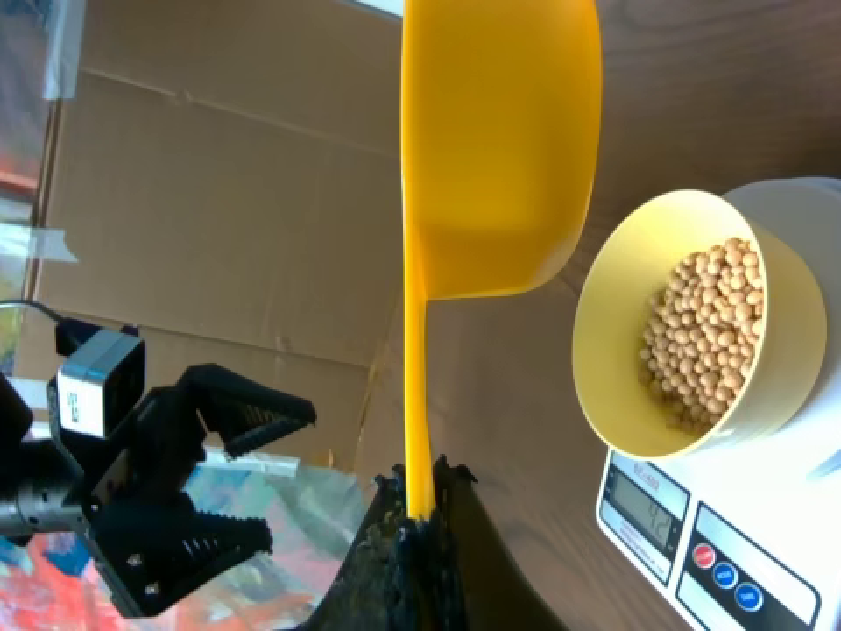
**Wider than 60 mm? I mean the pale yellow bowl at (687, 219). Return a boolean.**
True

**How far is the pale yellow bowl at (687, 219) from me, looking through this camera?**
The camera is 257 mm from the pale yellow bowl at (687, 219).

